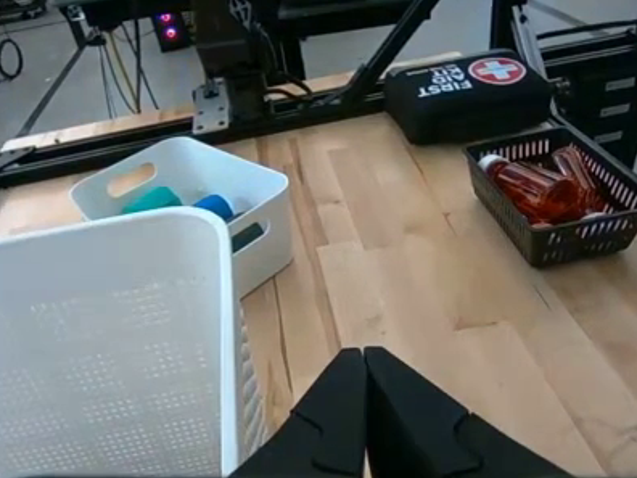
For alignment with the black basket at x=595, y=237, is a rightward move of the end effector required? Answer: yes
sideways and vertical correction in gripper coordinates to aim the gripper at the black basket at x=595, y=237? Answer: 21.9 cm right, 6.1 cm down
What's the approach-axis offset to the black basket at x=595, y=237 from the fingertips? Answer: 31.6 cm
